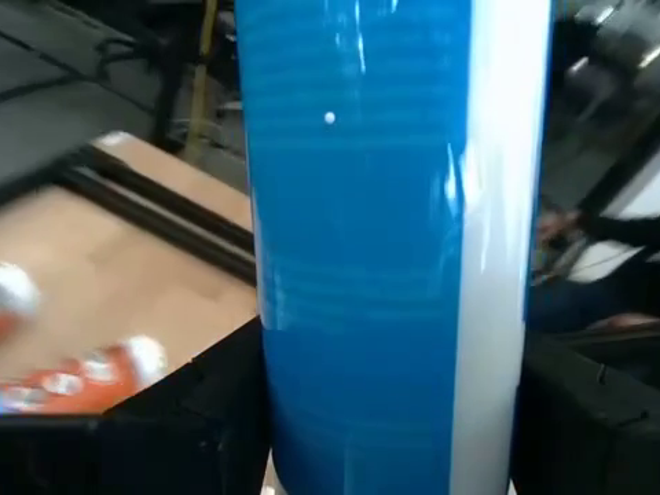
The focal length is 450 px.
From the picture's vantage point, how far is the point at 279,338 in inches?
2.93

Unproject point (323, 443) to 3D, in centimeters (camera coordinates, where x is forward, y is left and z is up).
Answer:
(7.3, 0.1, -3.3)

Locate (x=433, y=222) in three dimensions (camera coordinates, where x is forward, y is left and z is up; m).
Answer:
(0.063, -0.015, 0.004)

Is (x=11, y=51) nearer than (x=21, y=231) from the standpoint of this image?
No

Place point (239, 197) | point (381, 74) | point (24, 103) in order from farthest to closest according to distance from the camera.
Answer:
point (24, 103) → point (239, 197) → point (381, 74)

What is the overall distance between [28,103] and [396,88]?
2.782 m

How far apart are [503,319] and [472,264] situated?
11mm

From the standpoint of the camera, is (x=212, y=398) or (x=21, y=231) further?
(x=21, y=231)

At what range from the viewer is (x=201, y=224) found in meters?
0.586

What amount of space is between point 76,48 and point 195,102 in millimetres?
1146

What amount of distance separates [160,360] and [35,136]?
7.197 feet

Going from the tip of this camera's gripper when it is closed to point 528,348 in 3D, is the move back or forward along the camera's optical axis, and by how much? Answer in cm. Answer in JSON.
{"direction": "back", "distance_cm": 2.9}

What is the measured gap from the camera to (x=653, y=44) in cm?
283.8

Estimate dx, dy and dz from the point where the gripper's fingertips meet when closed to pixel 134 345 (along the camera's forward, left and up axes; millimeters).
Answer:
(250, 169, -60)

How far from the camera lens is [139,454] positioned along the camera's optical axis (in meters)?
0.039

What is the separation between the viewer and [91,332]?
0.407 metres

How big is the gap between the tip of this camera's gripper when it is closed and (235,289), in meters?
0.443

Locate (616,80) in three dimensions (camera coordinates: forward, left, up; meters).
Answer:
(2.982, -1.922, 1.120)

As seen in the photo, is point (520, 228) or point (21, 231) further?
point (21, 231)

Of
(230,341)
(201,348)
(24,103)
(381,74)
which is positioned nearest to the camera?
(381,74)

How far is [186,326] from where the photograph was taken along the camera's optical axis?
0.460 m

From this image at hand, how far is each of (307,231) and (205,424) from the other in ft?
0.099

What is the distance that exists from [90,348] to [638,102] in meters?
3.553

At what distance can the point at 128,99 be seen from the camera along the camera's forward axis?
273.5 centimetres

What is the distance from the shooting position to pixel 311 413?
73 millimetres

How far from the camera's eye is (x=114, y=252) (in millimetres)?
494

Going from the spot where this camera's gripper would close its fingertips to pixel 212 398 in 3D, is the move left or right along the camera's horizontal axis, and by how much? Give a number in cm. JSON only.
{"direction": "left", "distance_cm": 2.6}
